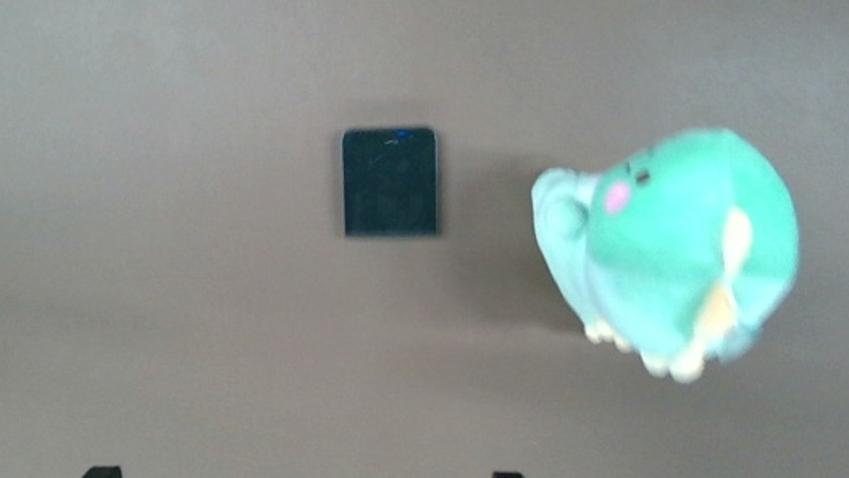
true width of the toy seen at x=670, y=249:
15.4 cm
